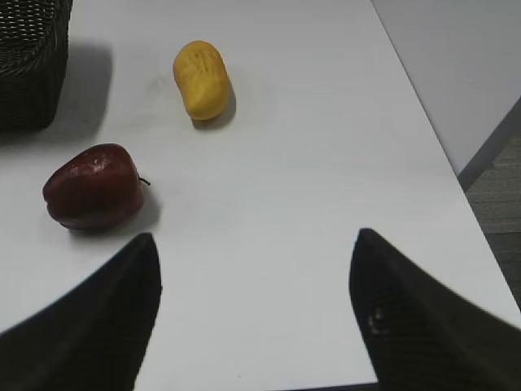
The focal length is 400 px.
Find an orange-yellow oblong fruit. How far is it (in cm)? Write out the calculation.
Pixel: (201, 78)
Edges: (188, 43), (219, 124)
Size in the image = sqrt((219 - 188)**2 + (124 - 43)**2) = 87 px
True size ~ 10.2 cm
Distance from the camera = focal length * true size / size in the image = 400 * 10.2 / 87 = 46.9 cm
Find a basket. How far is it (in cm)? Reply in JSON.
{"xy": [32, 64], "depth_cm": 36.8}
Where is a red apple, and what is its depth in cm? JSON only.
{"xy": [92, 187], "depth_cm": 33.4}
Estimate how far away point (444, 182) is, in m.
0.412
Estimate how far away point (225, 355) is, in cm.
31.1
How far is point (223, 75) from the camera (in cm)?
45.2
